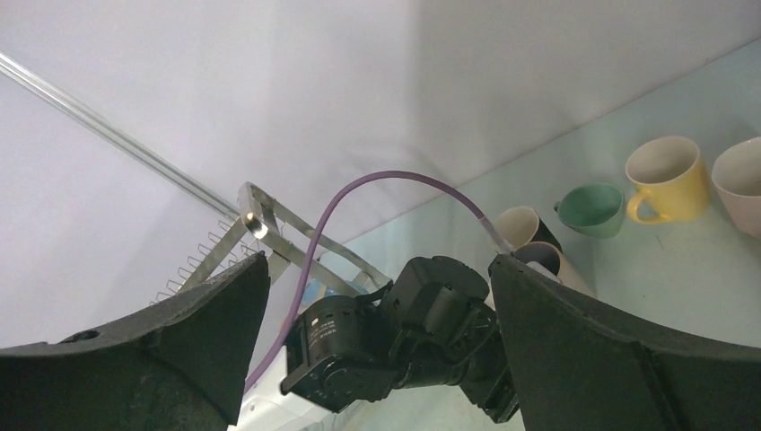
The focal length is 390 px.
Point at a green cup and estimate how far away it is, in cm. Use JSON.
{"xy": [590, 210], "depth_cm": 61.2}
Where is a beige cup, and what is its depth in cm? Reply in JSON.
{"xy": [736, 174], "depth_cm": 43.4}
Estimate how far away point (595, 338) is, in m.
0.076
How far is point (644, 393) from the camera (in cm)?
6.2
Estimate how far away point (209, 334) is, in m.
0.095
